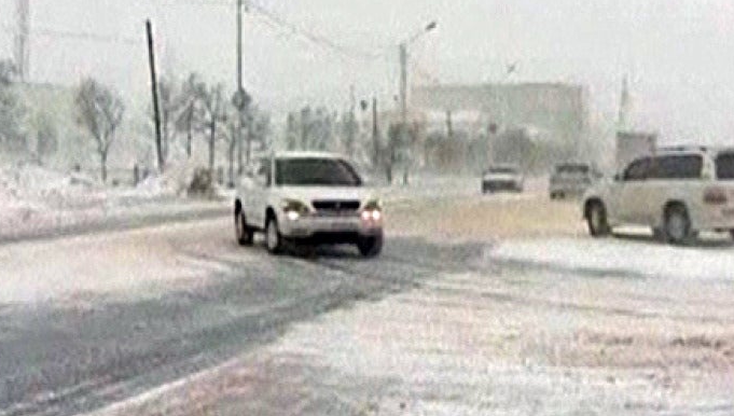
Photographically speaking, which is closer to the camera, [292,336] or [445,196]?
[292,336]

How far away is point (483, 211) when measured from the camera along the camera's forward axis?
52.8 m

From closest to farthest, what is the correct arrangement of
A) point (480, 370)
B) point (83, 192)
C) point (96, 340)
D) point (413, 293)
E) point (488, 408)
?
point (488, 408)
point (480, 370)
point (96, 340)
point (413, 293)
point (83, 192)

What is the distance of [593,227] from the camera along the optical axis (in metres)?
36.4

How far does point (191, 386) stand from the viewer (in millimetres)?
12782

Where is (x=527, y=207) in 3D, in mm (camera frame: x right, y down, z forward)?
(5420, -16, 57759)

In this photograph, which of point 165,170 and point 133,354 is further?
point 165,170

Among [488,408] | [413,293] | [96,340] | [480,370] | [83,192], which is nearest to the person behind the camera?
[488,408]

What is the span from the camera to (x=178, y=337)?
16278 millimetres

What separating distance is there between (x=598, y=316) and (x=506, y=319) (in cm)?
112

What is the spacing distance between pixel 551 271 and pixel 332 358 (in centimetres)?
1150

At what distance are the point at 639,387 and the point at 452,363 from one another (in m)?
1.92

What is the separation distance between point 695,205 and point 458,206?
2582 centimetres

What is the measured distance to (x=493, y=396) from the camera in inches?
470

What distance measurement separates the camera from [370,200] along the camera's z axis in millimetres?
29209

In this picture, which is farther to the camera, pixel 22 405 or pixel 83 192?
pixel 83 192

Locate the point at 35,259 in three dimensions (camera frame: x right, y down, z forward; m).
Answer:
(-5.18, 0.80, 27.00)

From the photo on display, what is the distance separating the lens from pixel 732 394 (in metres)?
12.0

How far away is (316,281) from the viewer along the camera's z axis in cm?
2338

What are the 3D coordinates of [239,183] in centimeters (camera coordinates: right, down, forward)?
(-240, -46, 3248)

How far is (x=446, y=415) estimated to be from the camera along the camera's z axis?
11.1 metres

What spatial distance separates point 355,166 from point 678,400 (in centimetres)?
1991

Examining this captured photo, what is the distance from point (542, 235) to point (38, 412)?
25140 millimetres
